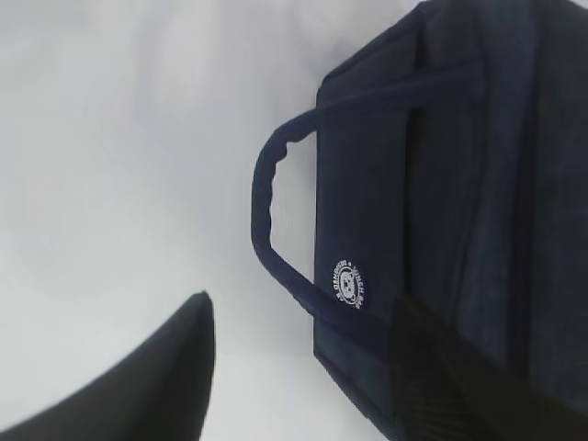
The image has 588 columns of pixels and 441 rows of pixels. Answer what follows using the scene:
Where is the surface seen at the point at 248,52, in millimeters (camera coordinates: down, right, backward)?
(-124, -37, -370)

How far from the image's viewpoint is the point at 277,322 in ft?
1.21

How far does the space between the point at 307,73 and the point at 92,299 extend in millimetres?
247

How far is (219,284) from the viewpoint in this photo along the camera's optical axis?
363 mm

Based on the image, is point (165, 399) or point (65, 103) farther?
point (65, 103)

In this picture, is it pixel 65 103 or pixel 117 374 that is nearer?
pixel 117 374

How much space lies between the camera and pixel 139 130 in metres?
0.35

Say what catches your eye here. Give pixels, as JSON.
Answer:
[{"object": "white round logo", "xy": [349, 282]}]

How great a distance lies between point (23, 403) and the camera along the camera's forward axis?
1.105 ft

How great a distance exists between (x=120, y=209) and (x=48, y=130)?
7.9 cm

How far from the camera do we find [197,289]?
0.36 metres

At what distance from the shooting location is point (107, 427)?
63 mm

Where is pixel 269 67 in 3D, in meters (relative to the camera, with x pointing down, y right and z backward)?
(-0.113, -0.020, -0.372)

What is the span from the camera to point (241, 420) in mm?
363

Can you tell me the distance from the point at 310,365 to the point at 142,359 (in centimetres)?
31.0

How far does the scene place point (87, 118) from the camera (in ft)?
1.14

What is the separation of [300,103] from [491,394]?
12.83 inches
